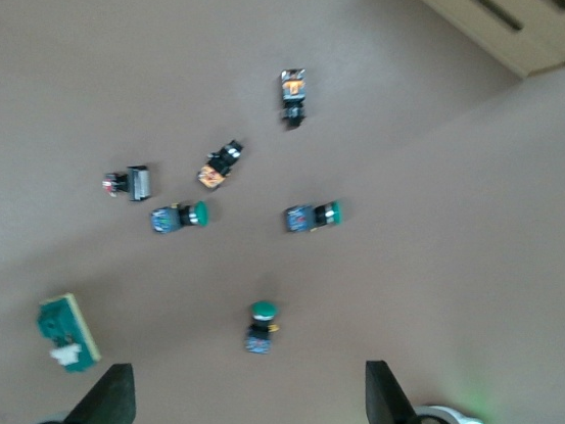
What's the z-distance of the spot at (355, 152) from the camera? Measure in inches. The camera is 23.6in from the spot at (355, 152).
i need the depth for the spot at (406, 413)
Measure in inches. Roughly 4.4in.
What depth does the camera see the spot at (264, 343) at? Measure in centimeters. It's about 61.6cm away.
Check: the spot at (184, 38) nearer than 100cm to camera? yes
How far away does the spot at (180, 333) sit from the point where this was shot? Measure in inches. Maybe 25.1in.
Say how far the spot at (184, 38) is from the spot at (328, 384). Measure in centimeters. Approximately 59.1cm.
